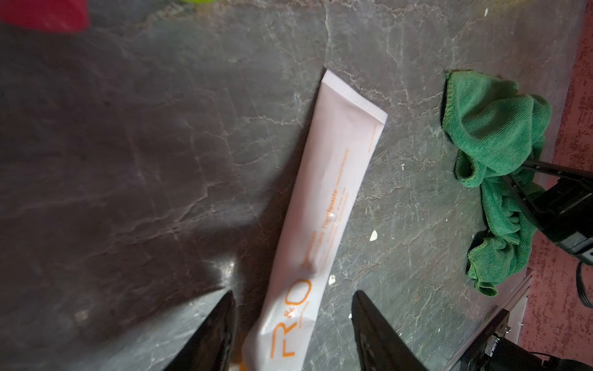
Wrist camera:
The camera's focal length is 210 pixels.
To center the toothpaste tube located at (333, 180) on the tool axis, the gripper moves 0.022 metres right and 0.037 metres up.
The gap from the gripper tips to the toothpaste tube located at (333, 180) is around 0.061 metres.
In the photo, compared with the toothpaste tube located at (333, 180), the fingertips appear lower.
